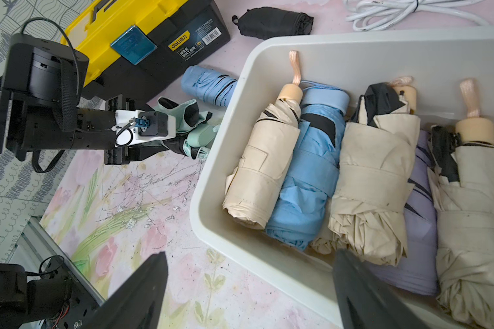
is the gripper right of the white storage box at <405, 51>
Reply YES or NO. NO.
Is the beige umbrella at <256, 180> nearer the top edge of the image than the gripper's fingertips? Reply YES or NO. YES.
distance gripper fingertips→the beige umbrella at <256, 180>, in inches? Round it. About 5 in from the beige umbrella at <256, 180>.
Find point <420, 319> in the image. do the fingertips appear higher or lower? The fingertips are higher in the image.
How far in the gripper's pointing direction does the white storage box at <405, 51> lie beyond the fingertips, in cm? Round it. The white storage box at <405, 51>: 14 cm.
